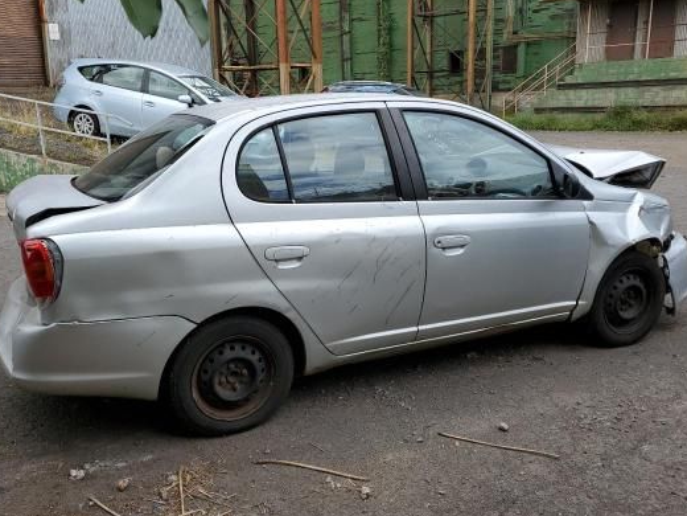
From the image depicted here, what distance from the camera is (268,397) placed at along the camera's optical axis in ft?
11.7

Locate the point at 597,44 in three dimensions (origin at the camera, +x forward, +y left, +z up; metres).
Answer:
(28.72, -10.05, 8.44)

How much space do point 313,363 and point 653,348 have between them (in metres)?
2.34

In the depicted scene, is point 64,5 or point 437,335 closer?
point 437,335

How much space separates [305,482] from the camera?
10.3 feet

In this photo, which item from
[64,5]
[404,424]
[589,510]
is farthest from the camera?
[64,5]

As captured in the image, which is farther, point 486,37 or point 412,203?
point 486,37

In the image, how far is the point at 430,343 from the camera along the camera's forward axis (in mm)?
4007

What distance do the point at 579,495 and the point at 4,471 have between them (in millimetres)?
2562

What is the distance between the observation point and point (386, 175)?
12.4 ft

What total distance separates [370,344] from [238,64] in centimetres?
3228

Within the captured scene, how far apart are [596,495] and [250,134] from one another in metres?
2.26

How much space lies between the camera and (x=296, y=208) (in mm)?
3505

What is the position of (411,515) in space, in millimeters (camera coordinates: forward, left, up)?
(2877, -274, -1038)

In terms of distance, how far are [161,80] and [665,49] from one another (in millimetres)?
22045

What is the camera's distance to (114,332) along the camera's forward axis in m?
3.14

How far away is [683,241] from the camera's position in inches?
195

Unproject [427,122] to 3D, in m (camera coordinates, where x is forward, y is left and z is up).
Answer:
(3.98, -0.46, 0.75)

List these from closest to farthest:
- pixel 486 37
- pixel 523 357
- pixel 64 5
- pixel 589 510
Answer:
pixel 589 510
pixel 523 357
pixel 64 5
pixel 486 37

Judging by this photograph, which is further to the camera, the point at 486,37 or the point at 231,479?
the point at 486,37

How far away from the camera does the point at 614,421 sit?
365cm

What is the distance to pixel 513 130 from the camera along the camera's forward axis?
13.9ft

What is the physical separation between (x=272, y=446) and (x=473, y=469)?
0.95 metres
